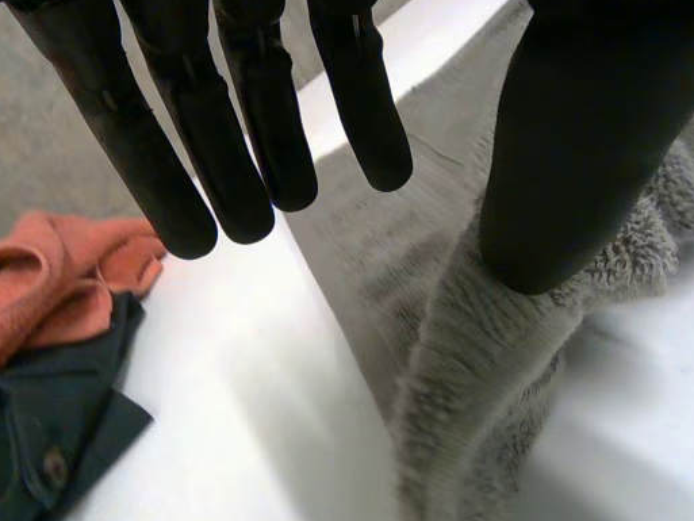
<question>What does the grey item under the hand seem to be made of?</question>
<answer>Soft, fluffy fabric</answer>
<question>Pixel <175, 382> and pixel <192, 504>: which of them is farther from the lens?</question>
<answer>pixel <175, 382></answer>
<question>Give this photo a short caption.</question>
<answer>Robot hand above assorted fabrics</answer>
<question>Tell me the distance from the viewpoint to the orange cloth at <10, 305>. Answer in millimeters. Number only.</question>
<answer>280</answer>
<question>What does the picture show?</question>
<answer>A black robotic hand reaches over a white surface with a rumpled grey towel, while an orange cloth and a dark garment lie at the left.</answer>
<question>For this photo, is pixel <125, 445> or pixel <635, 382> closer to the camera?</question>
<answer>pixel <635, 382></answer>
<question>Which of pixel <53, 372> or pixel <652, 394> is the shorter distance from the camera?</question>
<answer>pixel <652, 394></answer>
